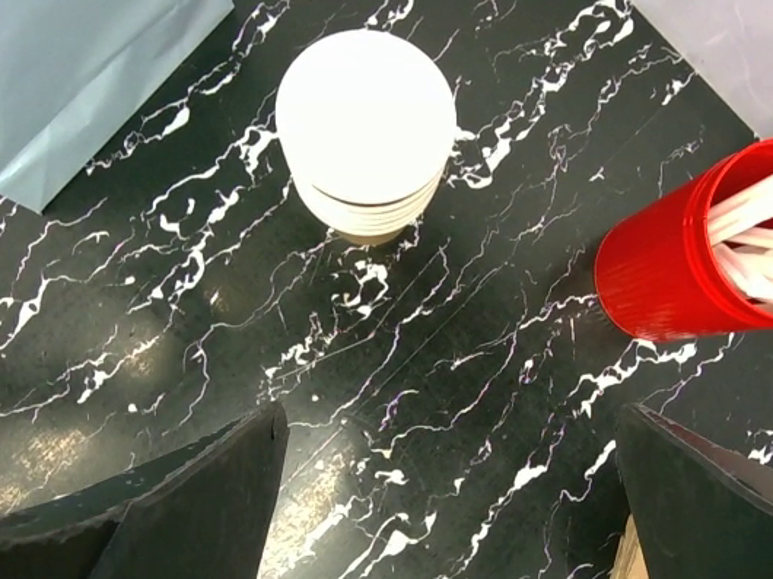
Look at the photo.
1. How far do the fingertips need to slide left or right to match up with the pale paper bag located at column 86, row 57?
I'd say 21.7 cm left.
2. How far should I advance the hand so its fingertips are level with the pale paper bag located at column 86, row 57?
Roughly 26.4 cm ahead of the tips.
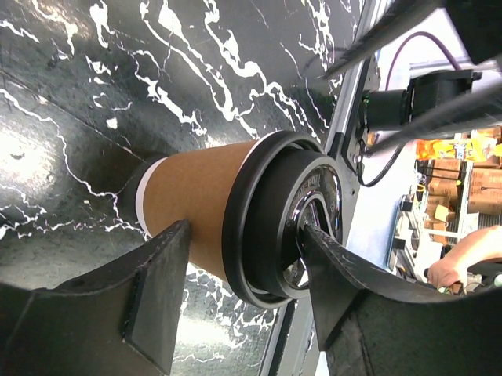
3. How far do the fingertips need to slide left or right to match up with the takeout coffee located at column 197, row 197?
I'd say 2.3 cm left.
